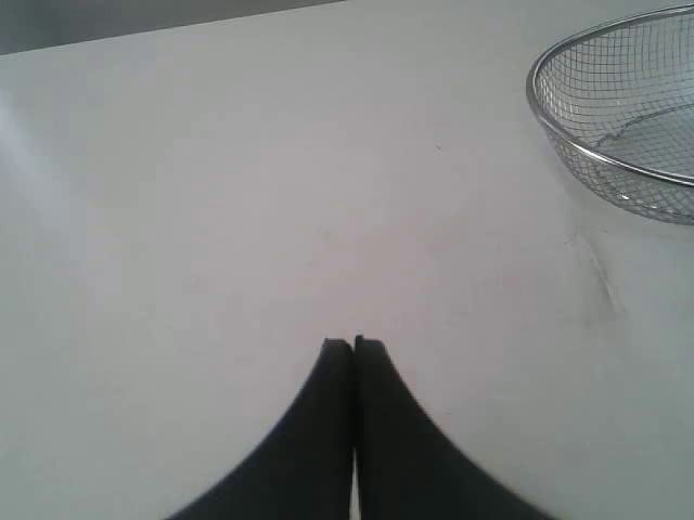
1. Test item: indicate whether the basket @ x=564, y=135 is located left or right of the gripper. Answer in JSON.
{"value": "right"}
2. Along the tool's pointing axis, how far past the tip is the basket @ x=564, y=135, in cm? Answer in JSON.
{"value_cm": 20.5}
